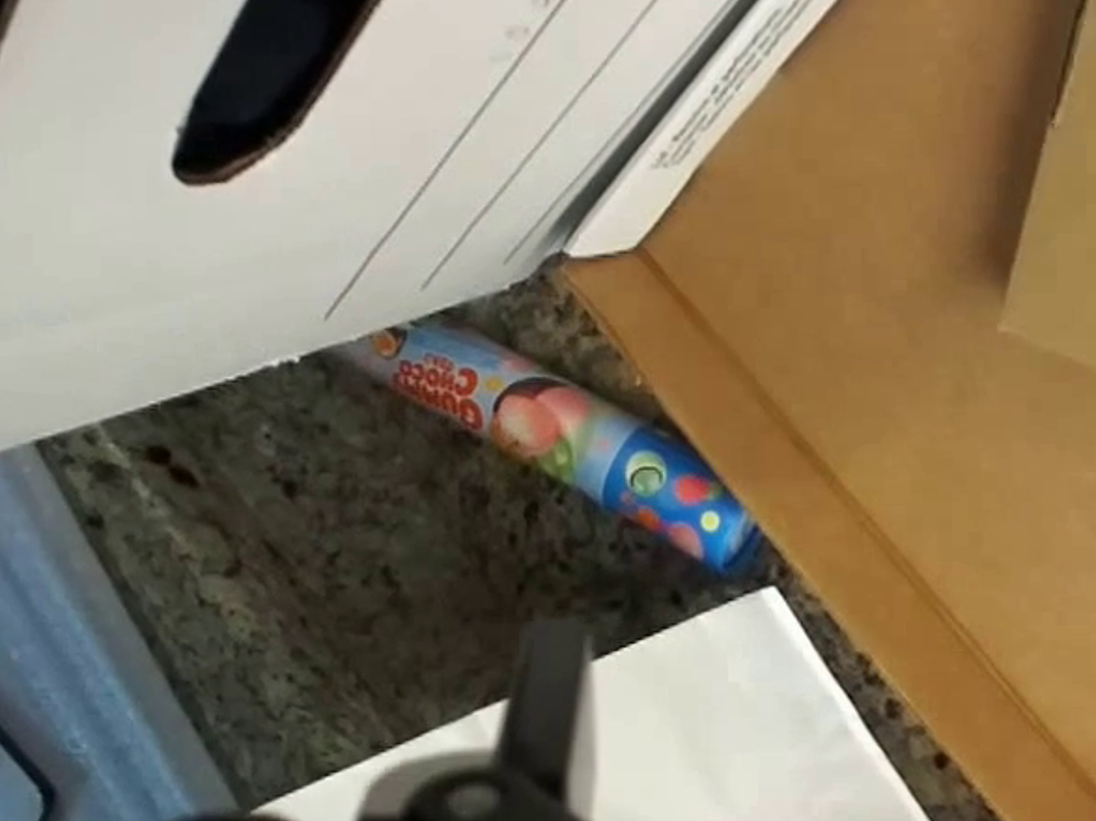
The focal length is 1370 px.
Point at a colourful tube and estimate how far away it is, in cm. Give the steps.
Location: (568, 445)
Opposite edges: (534, 465), (578, 387)
Apparent span = sqrt((578 - 534)**2 + (465 - 387)**2) = 90 px
True span ~ 3.2 cm
Depth = focal length * true span / apparent span = 1370 * 3.2 / 90 = 48.7 cm
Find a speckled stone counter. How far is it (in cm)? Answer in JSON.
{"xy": [286, 584], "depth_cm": 50.1}
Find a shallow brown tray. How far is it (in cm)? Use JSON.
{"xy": [1091, 528], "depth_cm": 42.7}
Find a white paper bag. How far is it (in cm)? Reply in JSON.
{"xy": [699, 771], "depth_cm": 42.6}
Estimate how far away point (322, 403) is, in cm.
55.9
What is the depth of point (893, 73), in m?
0.406
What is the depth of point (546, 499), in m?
0.539
